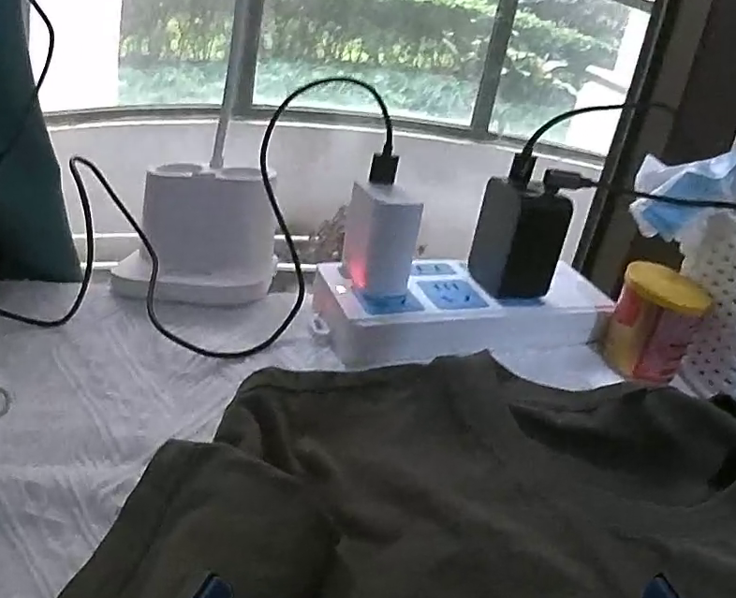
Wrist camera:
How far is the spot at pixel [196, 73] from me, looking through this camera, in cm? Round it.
165 centimetres.

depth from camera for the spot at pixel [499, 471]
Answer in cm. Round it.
Around 24 centimetres.

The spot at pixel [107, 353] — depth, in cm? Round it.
It's about 28 centimetres away.

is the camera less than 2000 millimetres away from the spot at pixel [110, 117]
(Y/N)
Y

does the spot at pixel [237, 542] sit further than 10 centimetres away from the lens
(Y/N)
Y

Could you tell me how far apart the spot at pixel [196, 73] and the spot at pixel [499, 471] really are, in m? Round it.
Straight line: 1.73 metres.

